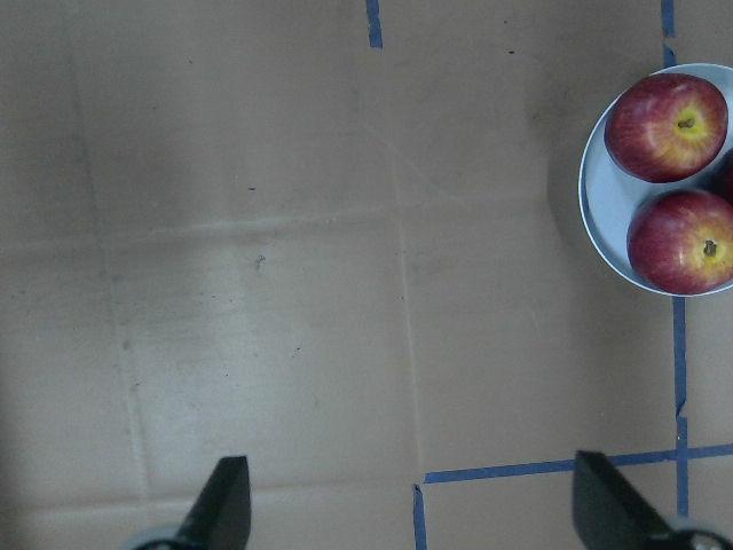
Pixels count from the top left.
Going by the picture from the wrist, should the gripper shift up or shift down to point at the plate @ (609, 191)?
up
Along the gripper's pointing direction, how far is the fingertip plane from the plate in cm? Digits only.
28.8
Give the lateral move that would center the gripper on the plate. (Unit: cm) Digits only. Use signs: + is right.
+18.3
